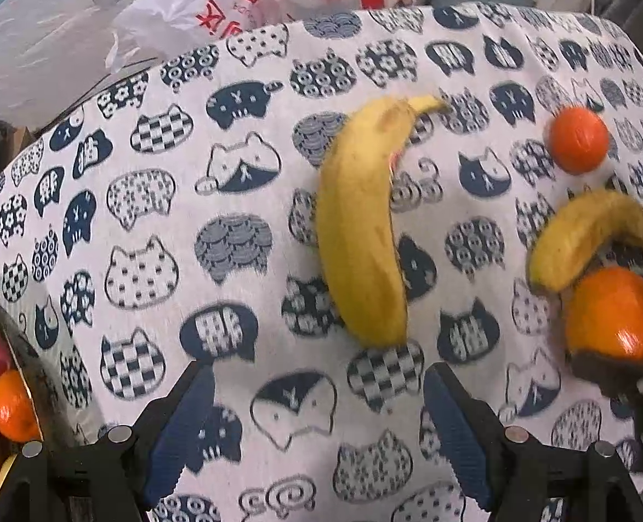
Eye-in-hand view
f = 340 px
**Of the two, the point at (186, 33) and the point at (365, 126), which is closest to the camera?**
The point at (365, 126).

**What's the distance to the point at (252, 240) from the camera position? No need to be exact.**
About 17 cm.

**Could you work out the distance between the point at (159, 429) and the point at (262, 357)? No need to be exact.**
About 9 cm.

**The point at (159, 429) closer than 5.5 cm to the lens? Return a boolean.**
False

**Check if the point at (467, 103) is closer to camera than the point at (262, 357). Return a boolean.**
False

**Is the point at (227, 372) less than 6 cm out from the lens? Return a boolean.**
False

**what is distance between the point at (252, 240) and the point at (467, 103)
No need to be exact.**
About 17 cm.

